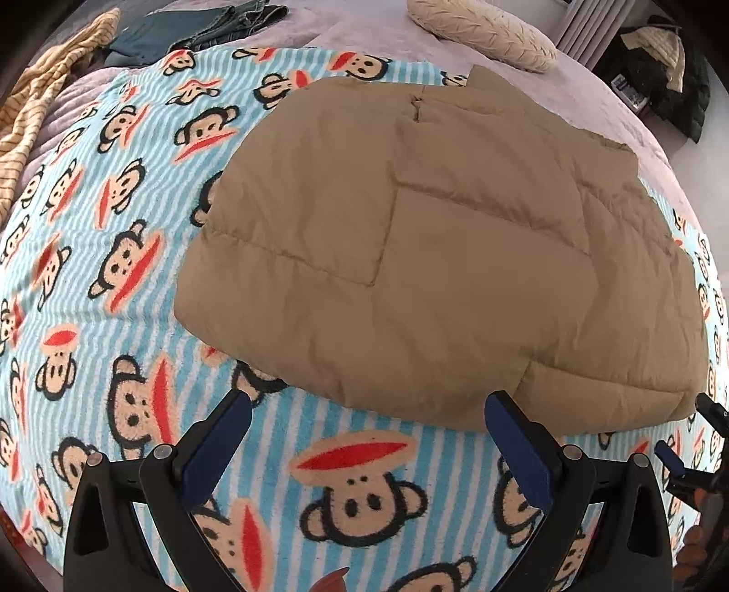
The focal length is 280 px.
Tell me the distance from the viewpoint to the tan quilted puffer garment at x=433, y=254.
134 millimeters.

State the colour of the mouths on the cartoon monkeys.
The monkeys' mouths are red.

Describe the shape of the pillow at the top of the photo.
Rounded and oblong

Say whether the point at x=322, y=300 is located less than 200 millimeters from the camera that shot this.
Yes.

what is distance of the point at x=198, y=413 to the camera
147 millimeters.

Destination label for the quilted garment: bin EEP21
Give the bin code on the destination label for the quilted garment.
EEP21

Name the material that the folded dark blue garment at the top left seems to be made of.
Denim

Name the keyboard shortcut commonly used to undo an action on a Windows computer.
Ctrl+Z

